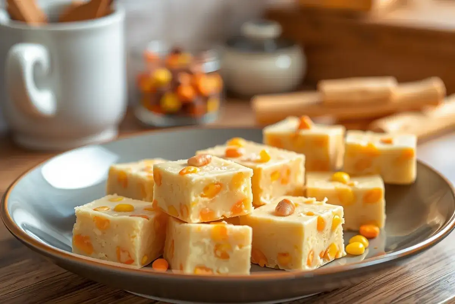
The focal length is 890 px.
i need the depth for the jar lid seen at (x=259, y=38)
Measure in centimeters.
71
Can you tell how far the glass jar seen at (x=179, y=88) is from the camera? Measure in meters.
0.63
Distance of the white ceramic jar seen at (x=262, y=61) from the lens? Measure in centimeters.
71
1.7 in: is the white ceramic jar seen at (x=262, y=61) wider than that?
Yes.
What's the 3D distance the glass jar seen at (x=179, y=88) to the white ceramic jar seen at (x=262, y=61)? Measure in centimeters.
10
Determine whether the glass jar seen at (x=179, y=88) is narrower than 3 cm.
No.
